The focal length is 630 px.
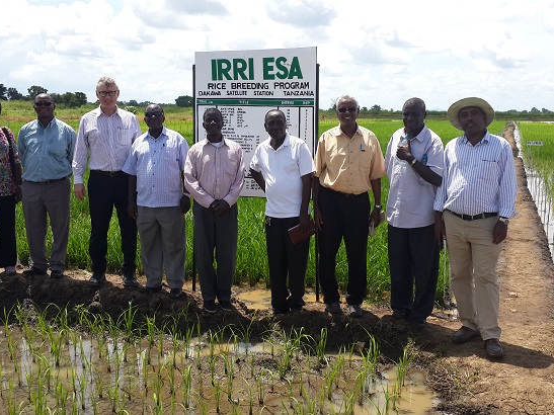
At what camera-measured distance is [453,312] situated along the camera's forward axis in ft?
18.4

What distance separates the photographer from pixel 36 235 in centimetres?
591

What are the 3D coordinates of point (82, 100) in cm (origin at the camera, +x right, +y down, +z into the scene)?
(-1882, -1034, 6067)

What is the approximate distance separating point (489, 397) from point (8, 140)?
4614 millimetres

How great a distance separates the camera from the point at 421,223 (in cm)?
476

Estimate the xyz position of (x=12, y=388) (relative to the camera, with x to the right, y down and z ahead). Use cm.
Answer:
(-167, 114, 396)

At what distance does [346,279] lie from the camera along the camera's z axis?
604 centimetres

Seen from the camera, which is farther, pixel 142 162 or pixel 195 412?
pixel 142 162

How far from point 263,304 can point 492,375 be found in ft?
7.56

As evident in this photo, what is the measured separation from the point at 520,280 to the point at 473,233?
2651 mm

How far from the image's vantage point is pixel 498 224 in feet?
14.0

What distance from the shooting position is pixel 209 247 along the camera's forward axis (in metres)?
5.25

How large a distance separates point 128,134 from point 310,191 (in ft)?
5.99

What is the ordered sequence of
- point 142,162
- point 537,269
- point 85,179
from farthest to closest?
point 85,179, point 537,269, point 142,162

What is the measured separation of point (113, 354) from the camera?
4.63 metres

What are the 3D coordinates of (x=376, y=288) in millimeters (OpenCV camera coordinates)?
(939, 771, 5907)

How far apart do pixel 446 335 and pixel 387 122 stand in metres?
46.3

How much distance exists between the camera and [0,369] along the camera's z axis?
13.7 ft

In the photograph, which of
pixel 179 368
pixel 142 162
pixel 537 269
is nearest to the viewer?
pixel 179 368

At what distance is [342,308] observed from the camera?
5488 millimetres

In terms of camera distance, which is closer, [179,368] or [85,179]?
[179,368]

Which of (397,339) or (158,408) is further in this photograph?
(397,339)

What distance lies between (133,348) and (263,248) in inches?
84.4
